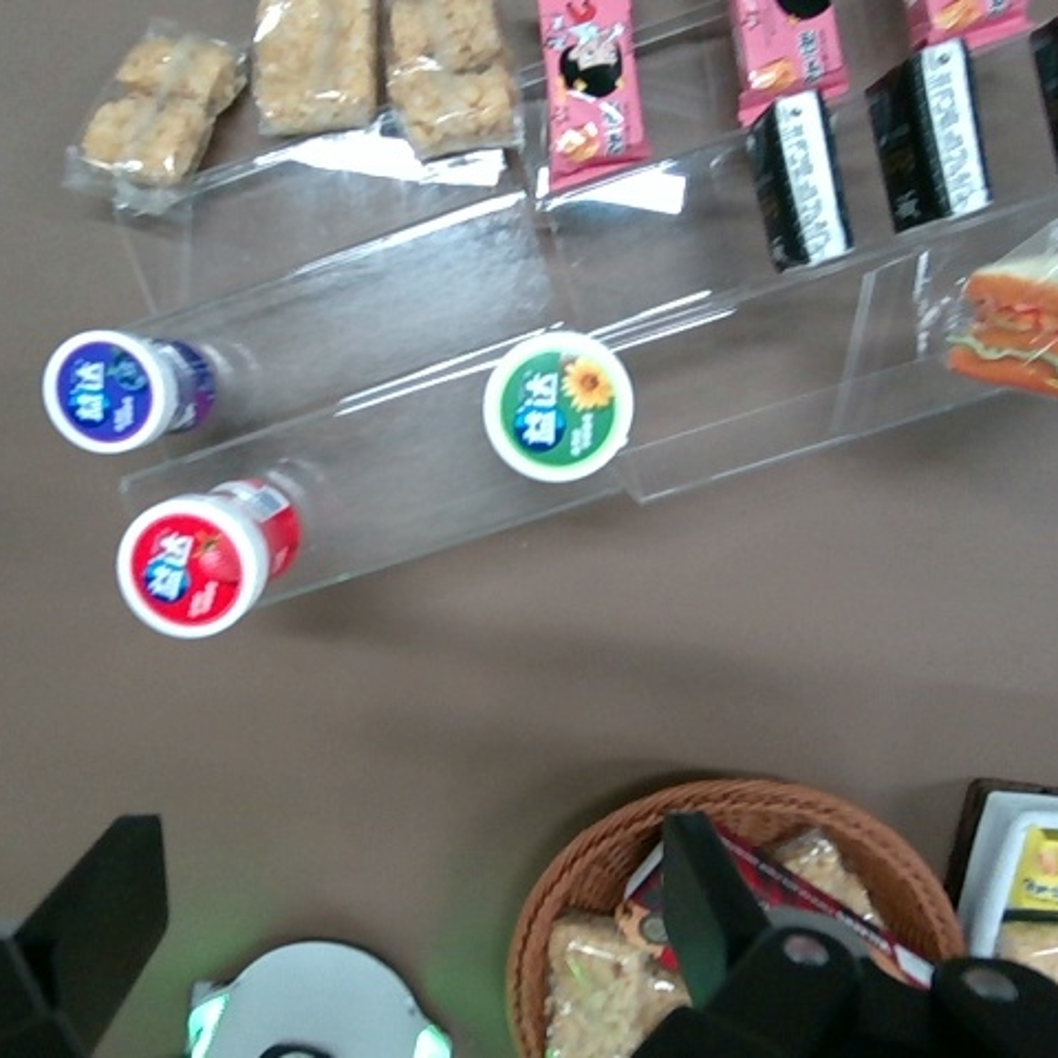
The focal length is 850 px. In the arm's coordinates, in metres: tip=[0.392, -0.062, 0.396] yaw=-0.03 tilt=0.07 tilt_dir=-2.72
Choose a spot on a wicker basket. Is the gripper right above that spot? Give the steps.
Wicker basket: pixel (585, 880)
Going straight down, the gripper lands at: (499, 514)
Error right in the picture ≈ 0.052 m
Error up in the picture ≈ -0.240 m
Picture right, in the arm's axes = (cos(yaw), sin(yaw)) = (cos(-0.03), sin(-0.03)) = (1.000, -0.030)
Picture up, in the arm's axes = (-sin(yaw), cos(yaw)) = (0.030, 1.000)
Move = error right * picture right + error up * picture up = 0.052 * (1.000, -0.030) + (-0.240) * (0.030, 1.000) = (0.045, -0.242) m
New position = tip + move = (0.392, -0.062) + (0.045, -0.242) = (0.437, -0.304) m
Distance to move = sqrt(0.045^2 + (-0.242)^2) = 0.246 m
Lined up (within 0.02 m)? 0.246 >= 0.02, so no
